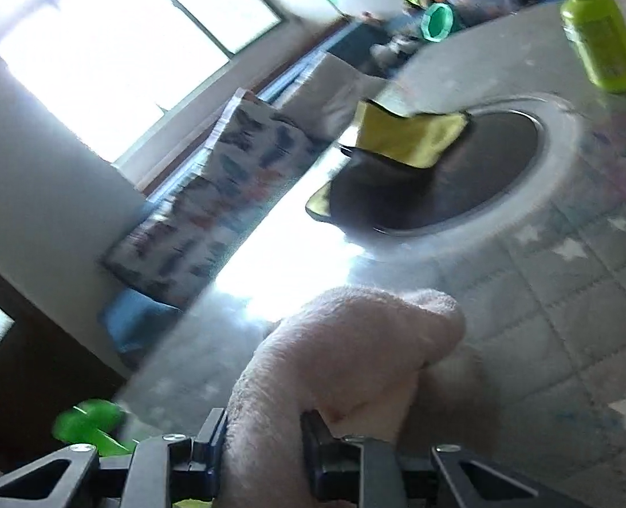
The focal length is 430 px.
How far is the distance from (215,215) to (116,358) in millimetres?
831

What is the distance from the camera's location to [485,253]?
0.31 metres

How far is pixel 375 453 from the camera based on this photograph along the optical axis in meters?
0.08

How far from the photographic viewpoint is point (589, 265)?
23.6 cm

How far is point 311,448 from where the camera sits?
0.10 metres

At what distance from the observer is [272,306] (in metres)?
0.46

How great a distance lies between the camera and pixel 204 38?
2787 millimetres

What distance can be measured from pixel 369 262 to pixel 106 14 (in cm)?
298.7

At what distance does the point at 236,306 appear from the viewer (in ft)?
1.72

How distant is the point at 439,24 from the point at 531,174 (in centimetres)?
219.0

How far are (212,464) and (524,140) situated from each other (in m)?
0.43

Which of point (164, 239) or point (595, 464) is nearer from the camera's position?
point (595, 464)

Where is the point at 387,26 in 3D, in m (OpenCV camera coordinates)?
(0.525, -1.528, 2.533)

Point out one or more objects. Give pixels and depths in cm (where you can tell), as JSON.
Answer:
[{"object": "dark round inset", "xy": [464, 172], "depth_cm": 42.7}, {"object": "lime green bottle", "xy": [598, 35]}]

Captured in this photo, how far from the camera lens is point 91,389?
5.971 ft

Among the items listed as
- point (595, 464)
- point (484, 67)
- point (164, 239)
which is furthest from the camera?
point (164, 239)

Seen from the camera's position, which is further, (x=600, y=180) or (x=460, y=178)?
(x=460, y=178)

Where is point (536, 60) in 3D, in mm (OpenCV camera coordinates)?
(326, -289, 512)
